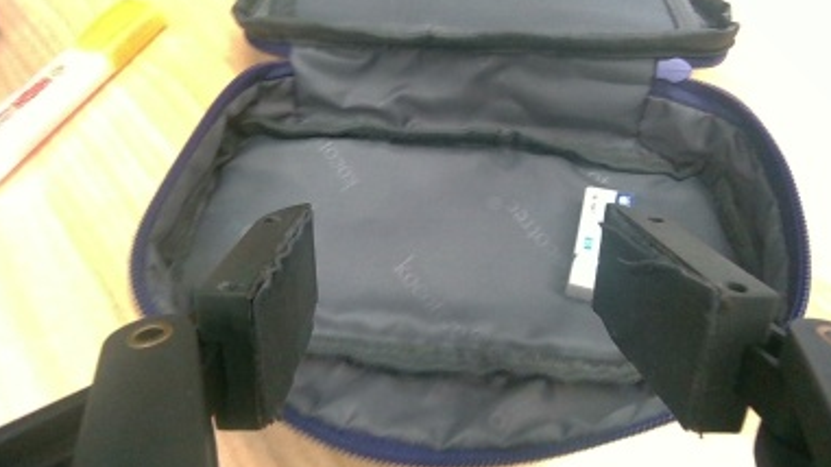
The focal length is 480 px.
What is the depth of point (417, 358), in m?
0.16
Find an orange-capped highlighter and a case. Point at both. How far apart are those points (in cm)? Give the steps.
Orange-capped highlighter: pixel (1, 138), depth ≈ 20.0 cm
Case: pixel (478, 94), depth ≈ 20.4 cm
Difference across the image ≈ 20.5 cm
Depth difference = 20.4 - 20.0 = 0.4 cm
Straight-line distance = sqrt(difference across the image^2 + depth difference^2) = sqrt(20.5^2 + 0.4^2) = 20.5 cm
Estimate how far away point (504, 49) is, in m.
0.19
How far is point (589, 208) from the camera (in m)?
0.18
